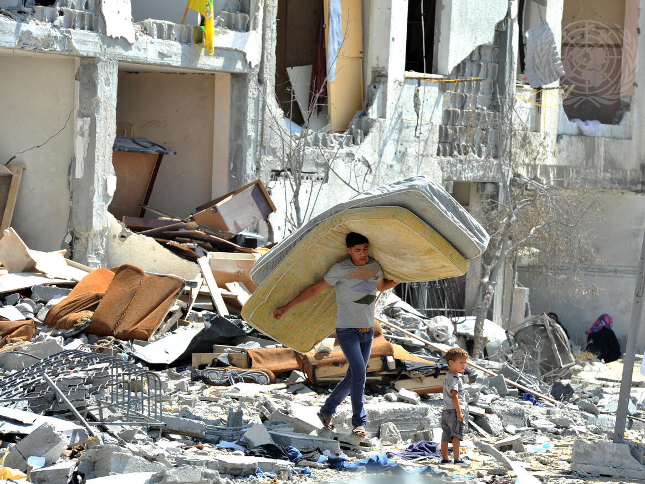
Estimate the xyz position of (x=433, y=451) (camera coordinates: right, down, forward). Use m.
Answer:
(0.85, 1.62, 13.17)

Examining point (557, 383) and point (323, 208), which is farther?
point (323, 208)

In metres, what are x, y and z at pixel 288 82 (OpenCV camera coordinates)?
(-0.66, -3.09, 33.00)

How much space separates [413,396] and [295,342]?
7.00 feet

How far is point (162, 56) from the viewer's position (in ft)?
79.7

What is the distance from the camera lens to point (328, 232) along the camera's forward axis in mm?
12735

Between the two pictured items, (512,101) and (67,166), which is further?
(512,101)

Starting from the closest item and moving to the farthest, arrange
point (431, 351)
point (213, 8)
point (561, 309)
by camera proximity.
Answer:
1. point (431, 351)
2. point (213, 8)
3. point (561, 309)

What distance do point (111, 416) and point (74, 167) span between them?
11.6 m

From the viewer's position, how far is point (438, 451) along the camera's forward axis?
1316cm

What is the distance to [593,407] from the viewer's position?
1860 centimetres

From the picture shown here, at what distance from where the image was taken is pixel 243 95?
26466mm

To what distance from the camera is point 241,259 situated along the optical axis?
72.5 ft

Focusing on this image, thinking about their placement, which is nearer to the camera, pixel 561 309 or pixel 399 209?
pixel 399 209

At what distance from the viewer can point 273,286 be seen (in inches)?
531

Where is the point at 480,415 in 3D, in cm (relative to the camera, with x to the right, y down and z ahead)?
(144, 159, 1558)

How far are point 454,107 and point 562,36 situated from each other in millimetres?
9699

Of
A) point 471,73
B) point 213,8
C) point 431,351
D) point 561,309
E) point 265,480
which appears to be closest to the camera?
point 265,480

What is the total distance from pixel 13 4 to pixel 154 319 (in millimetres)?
6544

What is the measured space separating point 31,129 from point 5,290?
471cm

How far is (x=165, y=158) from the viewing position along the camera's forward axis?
28603 mm

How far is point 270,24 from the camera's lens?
87.6 feet

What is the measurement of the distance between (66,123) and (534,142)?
14278 mm
